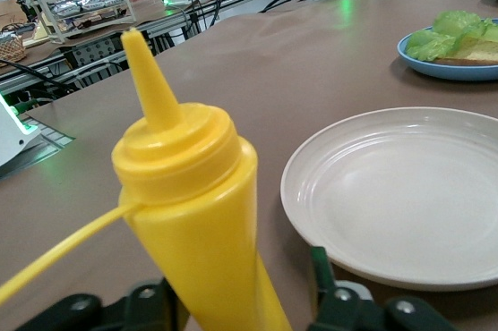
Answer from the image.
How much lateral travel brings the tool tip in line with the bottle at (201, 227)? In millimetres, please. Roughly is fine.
Left by 13 mm.

